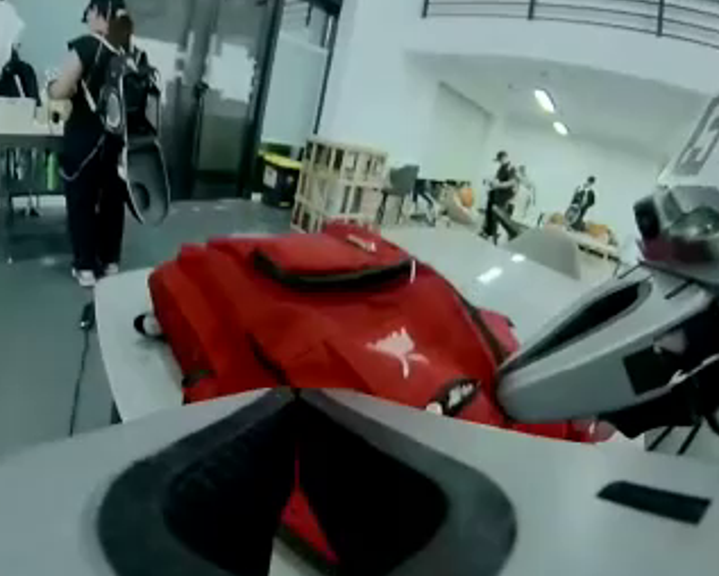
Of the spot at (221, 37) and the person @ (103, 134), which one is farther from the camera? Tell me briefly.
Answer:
That's the spot at (221, 37).
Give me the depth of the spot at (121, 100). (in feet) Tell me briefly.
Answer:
Depth: 3.6 feet.
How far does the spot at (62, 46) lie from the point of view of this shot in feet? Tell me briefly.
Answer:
Estimated at 5.1 feet.
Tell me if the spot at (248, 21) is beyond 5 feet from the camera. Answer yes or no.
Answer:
Yes.
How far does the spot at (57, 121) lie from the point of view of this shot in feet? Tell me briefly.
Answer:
Estimated at 4.3 feet.
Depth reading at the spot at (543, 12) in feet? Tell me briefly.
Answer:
About 10.6 feet from the camera.
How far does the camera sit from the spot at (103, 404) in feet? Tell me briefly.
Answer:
That's 3.3 feet.
